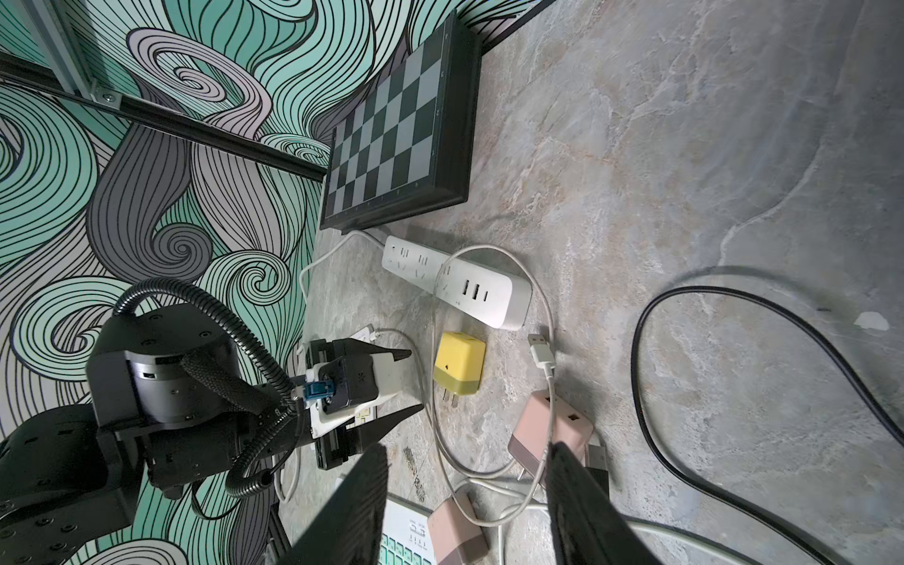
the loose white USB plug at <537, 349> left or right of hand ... right
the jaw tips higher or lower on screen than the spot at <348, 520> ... higher
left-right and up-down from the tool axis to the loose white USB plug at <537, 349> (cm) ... right 5.5; down 5.7
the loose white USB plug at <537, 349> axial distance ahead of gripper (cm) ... 12.2
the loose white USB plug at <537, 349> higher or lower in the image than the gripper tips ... higher
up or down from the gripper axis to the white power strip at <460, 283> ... down
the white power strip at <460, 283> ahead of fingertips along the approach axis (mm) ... 194
